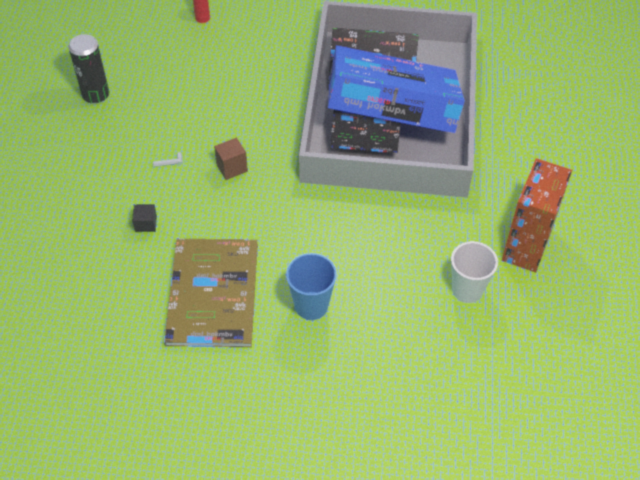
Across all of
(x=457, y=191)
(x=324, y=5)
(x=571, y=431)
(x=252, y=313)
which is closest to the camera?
(x=571, y=431)

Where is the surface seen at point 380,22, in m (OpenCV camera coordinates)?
(0.120, -0.431, 1.923)

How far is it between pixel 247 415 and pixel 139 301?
275 mm

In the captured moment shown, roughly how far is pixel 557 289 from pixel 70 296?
804 millimetres

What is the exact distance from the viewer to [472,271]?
1.60 metres

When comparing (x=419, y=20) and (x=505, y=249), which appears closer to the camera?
(x=505, y=249)

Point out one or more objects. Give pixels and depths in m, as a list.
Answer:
- box [395, 89]: 1.651 m

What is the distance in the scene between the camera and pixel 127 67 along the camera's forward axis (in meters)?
1.90

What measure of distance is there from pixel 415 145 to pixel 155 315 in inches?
22.55

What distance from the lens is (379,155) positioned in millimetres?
1771

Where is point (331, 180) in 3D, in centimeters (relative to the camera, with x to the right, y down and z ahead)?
(2.0, -10.6, 172.1)

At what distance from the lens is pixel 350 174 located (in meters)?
1.70

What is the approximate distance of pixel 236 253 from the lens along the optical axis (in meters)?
1.63

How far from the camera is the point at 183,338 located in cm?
153.5

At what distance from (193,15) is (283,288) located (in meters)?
0.69

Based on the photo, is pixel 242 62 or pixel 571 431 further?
pixel 242 62

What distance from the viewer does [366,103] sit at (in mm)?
1664

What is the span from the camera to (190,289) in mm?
1589
